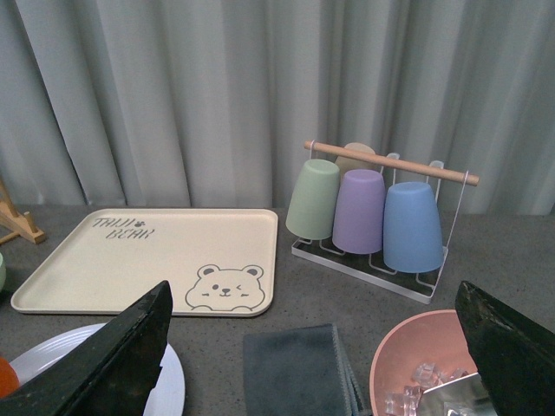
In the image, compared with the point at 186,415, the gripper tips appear higher.
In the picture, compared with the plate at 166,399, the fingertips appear higher.
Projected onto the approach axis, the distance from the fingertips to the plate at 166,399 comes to 13.0 cm.
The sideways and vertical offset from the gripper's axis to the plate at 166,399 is 12.2 cm left and 27.0 cm down.
